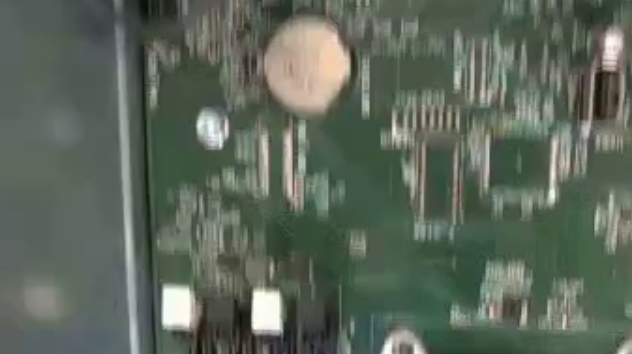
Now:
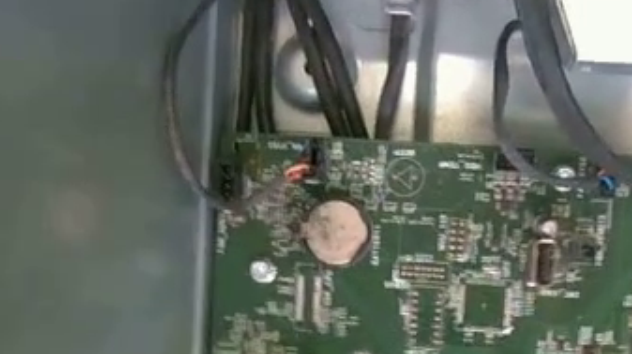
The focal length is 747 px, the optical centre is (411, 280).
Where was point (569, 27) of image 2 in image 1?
out of view
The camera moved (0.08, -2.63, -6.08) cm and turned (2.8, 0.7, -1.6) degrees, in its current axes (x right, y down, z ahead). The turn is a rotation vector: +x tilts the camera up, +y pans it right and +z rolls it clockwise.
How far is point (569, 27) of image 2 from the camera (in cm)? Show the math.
In image 1: out of view, so can't triangulate
Depth ≈ 15.4 cm
